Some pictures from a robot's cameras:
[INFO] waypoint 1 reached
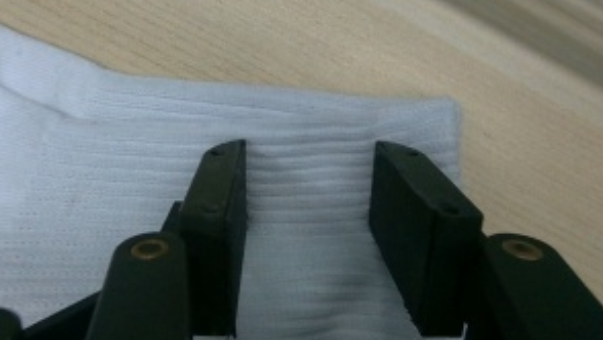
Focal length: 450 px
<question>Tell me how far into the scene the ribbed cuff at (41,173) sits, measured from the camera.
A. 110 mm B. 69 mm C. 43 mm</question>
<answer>A.</answer>
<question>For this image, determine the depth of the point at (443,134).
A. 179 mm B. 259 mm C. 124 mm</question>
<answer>C.</answer>
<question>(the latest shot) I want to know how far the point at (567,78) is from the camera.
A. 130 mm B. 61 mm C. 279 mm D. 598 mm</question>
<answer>A.</answer>
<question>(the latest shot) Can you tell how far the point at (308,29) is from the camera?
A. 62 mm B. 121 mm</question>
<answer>B.</answer>
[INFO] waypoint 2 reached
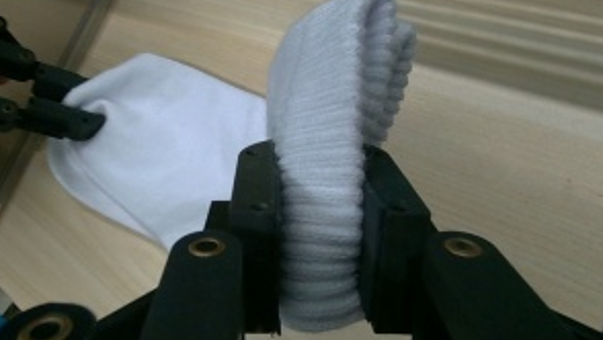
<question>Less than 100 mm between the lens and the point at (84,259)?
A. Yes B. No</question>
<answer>B.</answer>
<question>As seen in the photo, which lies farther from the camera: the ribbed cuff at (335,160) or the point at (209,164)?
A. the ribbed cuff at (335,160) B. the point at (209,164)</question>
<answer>B.</answer>
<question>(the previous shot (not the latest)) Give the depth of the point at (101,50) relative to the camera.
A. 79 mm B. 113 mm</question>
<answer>B.</answer>
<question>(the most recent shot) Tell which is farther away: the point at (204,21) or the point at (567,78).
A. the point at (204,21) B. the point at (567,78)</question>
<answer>A.</answer>
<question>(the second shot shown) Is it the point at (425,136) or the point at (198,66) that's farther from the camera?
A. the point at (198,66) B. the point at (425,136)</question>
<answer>A.</answer>
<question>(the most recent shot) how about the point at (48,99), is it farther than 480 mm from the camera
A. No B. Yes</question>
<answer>A.</answer>
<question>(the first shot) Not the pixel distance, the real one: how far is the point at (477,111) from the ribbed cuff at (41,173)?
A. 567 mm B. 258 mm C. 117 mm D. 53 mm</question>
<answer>C.</answer>
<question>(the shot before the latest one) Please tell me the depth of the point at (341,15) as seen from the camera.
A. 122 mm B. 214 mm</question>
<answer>A.</answer>
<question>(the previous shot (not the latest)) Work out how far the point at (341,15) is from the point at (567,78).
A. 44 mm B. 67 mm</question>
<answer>B.</answer>
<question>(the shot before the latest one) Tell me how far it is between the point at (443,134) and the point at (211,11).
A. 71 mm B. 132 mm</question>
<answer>A.</answer>
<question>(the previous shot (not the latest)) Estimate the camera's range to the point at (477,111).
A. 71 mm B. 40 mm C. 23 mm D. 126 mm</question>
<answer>D.</answer>
